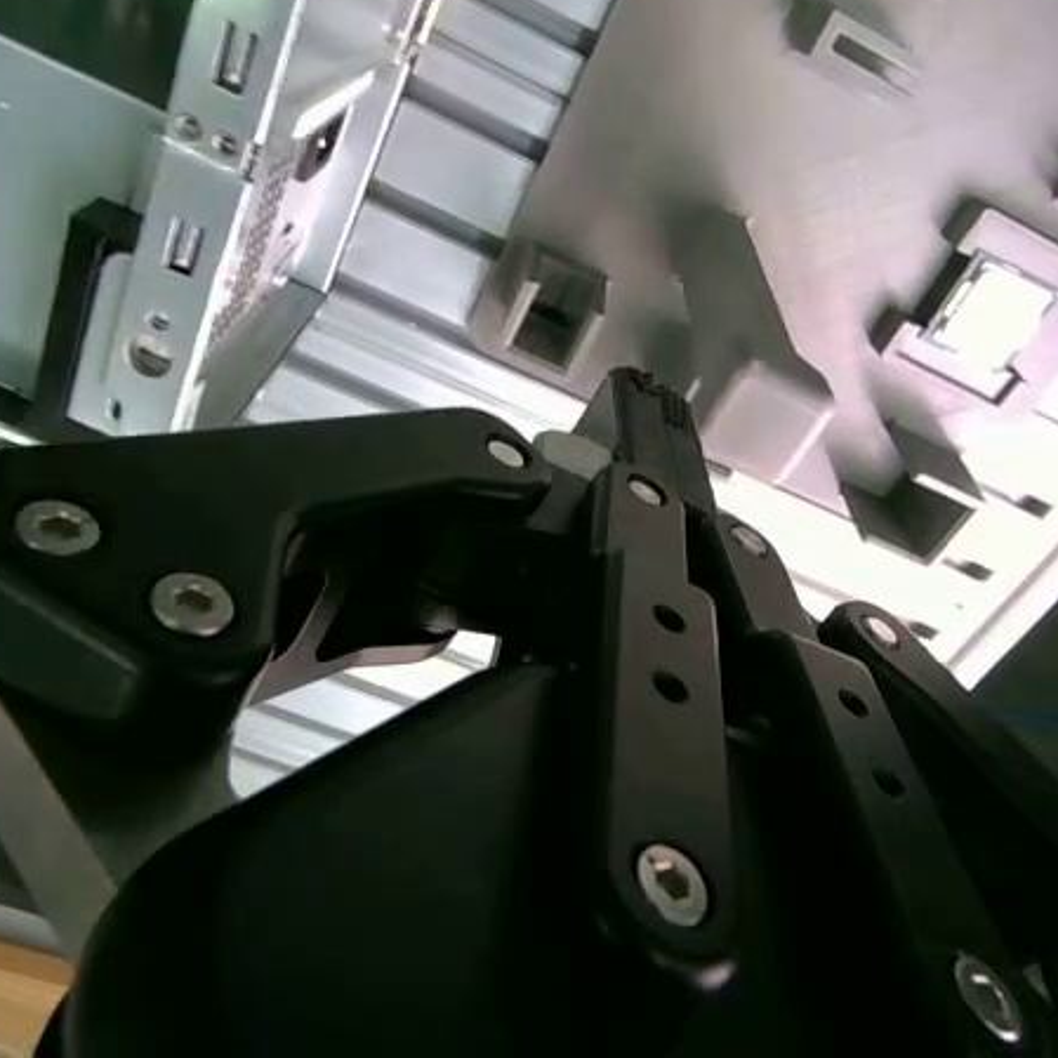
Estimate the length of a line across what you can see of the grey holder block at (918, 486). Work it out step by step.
True size: about 5.0 cm
Edge pixels: (876, 542), (949, 447)
Size in pixels = sqrt((949 - 876)^2 + (542 - 447)^2) = 120 px
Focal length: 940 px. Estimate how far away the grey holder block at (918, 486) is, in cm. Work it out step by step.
Distance = focal length * true size / size in pixels = 940 * 5.0 / 120 = 39.2 cm
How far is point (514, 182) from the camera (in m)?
0.343
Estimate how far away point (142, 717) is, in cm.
7.1
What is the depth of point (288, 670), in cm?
10.1
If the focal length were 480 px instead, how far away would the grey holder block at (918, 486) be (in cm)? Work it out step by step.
Distance = focal length * true size / size in pixels = 480 * 5.0 / 120 = 20.0 cm
